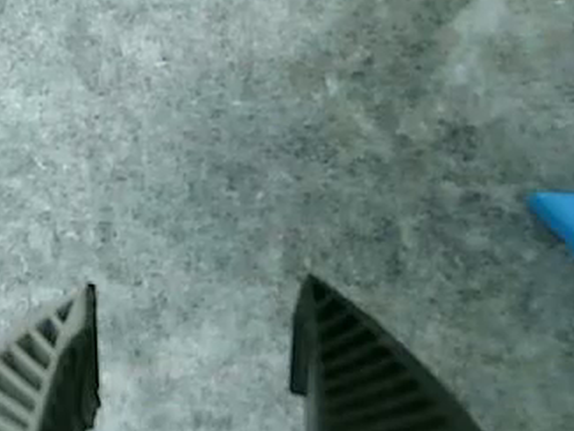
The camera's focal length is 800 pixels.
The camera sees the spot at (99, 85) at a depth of 0.15 m.
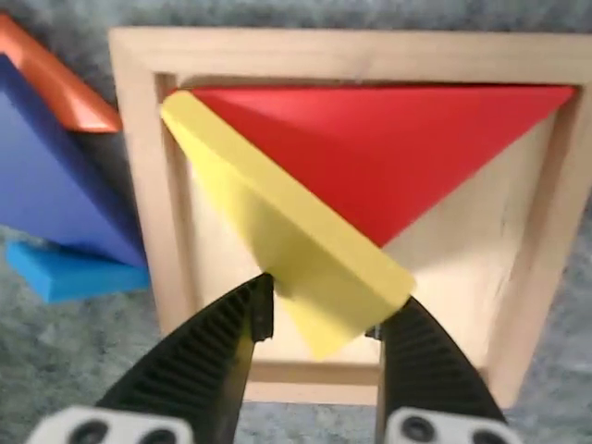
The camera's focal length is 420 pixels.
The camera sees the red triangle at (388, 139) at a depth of 0.11 m.
